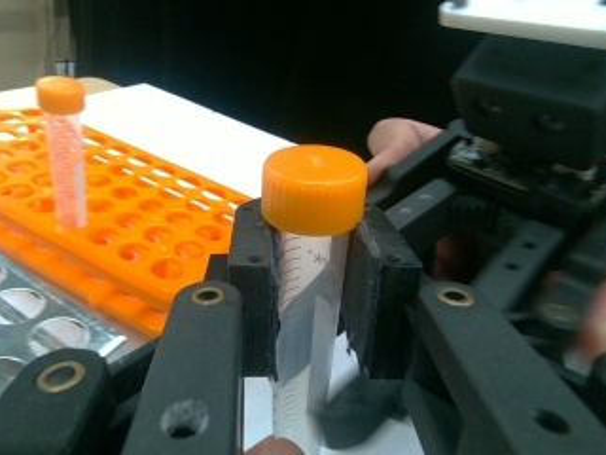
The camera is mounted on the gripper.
[request] Give me the depth of the orange-capped tube seen at (x=309, y=313). Tell me briefly.
[reply] Roughly 9.1 cm.
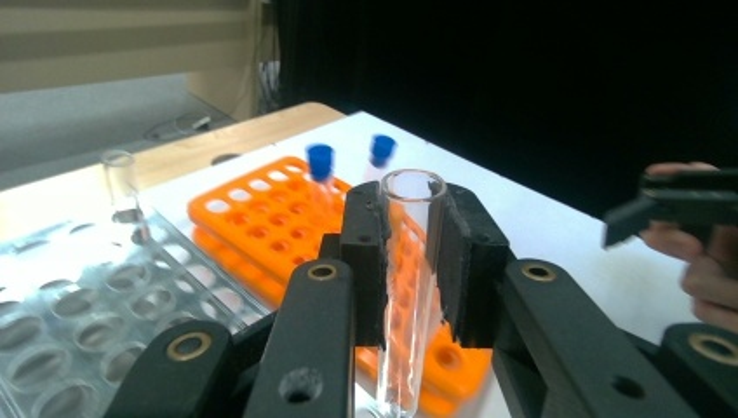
[request] Give me the depth of the surface at (x=18, y=131). Tell me briefly.
[reply] Roughly 153.9 cm.
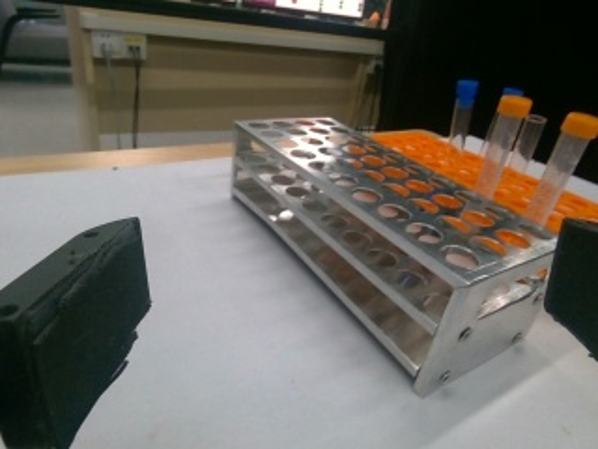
[request] Give me the depth of the metal rack seen at (x=384, y=232). Tell me briefly.
[reply] Roughly 21.3 cm.
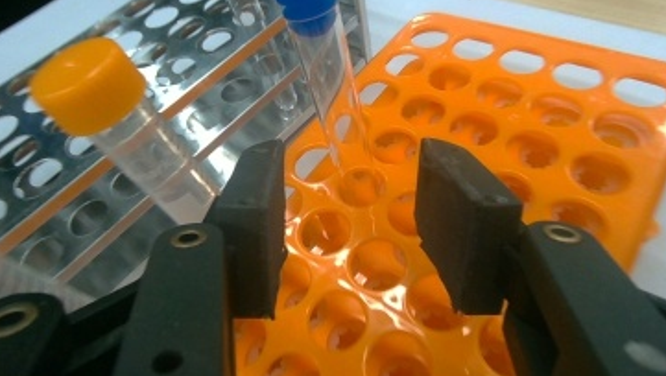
[request] Give me the depth of the blue-capped tube seen at (x=316, y=43). Tell me briefly.
[reply] Roughly 10.2 cm.
